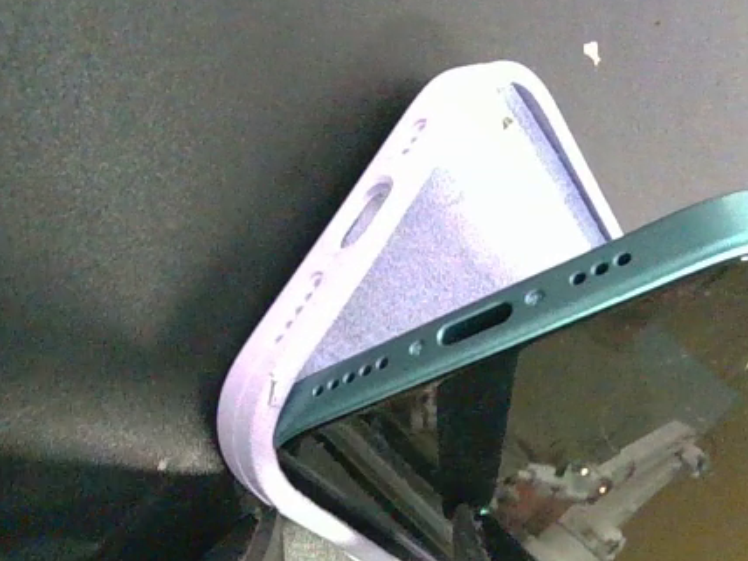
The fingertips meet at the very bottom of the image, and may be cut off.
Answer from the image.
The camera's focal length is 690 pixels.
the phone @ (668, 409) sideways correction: right 1.5 inches
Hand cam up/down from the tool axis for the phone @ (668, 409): up
